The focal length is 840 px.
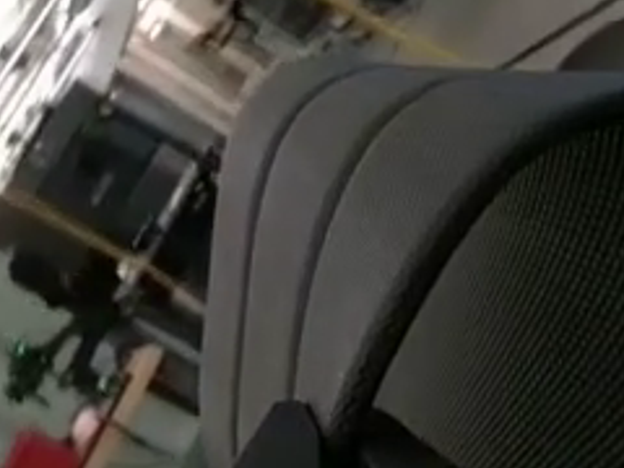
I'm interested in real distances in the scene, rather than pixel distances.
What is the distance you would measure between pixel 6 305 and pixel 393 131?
3440mm

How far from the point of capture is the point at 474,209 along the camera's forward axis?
0.300 feet

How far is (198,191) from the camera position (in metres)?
3.033

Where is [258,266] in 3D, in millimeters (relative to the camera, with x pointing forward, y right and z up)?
(140, -9, -6)

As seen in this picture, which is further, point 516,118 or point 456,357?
point 456,357

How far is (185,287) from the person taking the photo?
3004 mm

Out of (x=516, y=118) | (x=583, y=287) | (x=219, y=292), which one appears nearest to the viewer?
(x=516, y=118)

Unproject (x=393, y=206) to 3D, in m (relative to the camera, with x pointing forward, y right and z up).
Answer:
(0.101, 0.009, 0.003)

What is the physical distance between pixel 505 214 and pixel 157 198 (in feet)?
9.492

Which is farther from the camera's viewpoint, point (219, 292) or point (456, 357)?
point (219, 292)

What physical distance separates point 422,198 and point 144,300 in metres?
2.983

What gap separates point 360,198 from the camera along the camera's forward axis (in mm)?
110

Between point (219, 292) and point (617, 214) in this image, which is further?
point (219, 292)

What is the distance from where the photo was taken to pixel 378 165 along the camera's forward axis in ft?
0.363

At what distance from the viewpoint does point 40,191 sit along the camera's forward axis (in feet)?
9.372

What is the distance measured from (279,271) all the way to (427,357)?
0.088 ft

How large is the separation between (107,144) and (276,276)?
289.6 cm

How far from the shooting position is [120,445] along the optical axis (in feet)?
8.846

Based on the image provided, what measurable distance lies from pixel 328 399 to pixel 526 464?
4.3 cm

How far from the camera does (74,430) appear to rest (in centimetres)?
299.8

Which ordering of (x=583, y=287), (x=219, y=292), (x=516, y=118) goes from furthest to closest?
(x=219, y=292), (x=583, y=287), (x=516, y=118)

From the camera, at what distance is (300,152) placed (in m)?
0.136

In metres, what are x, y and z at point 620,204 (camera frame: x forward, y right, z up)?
(0.116, 0.041, 0.004)
